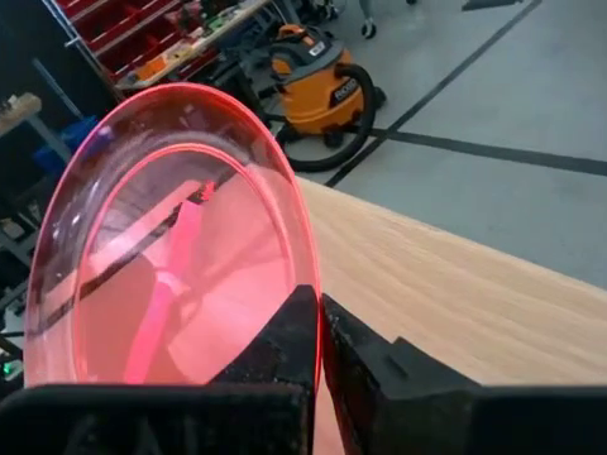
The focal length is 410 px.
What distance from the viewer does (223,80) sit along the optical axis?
2668 millimetres

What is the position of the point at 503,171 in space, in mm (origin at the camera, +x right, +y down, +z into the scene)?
(770, -217, 1642)

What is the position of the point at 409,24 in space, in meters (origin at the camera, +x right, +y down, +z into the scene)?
(0.770, -1.494, 3.074)

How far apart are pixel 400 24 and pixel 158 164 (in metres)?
3.429

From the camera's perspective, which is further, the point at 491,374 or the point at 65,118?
the point at 65,118

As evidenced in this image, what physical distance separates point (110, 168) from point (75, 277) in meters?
0.052

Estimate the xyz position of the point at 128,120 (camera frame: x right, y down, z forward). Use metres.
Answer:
(-0.075, -0.046, 0.169)

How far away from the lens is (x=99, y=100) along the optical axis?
3674mm

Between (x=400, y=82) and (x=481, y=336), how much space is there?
2.572 m

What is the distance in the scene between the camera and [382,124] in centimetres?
223.5

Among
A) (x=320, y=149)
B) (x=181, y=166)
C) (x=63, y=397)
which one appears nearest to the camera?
(x=63, y=397)

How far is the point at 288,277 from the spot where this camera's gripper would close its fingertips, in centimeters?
2.7

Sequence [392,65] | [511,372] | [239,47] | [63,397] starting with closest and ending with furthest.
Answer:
[63,397], [511,372], [392,65], [239,47]

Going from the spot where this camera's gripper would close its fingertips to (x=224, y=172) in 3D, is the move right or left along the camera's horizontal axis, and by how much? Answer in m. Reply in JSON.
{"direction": "left", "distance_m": 0.032}

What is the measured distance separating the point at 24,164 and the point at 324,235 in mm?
3360

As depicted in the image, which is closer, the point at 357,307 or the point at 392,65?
the point at 357,307

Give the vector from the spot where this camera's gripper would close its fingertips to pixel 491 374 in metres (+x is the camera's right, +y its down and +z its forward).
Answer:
(0.052, 0.023, 0.011)

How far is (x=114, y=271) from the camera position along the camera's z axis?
0.562 feet

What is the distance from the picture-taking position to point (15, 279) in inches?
87.26

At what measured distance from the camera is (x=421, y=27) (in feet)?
9.621

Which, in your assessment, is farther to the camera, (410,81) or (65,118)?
(65,118)

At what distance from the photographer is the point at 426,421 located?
0.152 feet

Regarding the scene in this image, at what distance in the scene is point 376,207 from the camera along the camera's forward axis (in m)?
0.197

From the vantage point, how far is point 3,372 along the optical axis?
0.457 m

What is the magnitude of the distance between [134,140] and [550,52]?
2.411 m

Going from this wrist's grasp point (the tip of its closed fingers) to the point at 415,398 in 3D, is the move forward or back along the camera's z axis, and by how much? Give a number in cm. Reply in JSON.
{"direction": "back", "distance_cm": 6.0}

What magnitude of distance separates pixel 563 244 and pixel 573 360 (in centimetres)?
140.7
